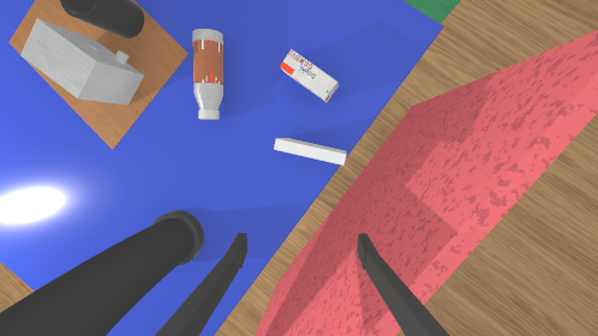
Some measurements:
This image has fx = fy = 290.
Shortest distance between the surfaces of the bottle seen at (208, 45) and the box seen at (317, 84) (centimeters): 9.3
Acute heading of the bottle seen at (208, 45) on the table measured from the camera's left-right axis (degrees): 89
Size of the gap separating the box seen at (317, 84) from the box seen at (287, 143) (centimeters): 6.4
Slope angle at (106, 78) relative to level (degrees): 90
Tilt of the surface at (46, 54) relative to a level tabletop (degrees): 0
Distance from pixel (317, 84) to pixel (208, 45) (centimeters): 16.9
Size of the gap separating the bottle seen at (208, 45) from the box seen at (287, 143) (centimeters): 10.6
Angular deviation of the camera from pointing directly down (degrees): 11
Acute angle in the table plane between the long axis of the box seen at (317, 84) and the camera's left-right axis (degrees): 36
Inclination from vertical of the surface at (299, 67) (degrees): 90
